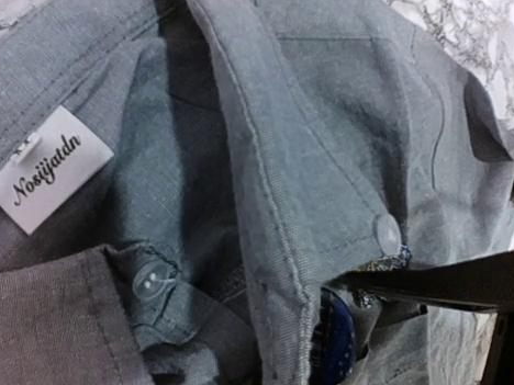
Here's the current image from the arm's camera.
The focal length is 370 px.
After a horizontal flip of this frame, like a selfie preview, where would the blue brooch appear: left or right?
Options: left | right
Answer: left
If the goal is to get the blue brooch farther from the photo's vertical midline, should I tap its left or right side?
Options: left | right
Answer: left
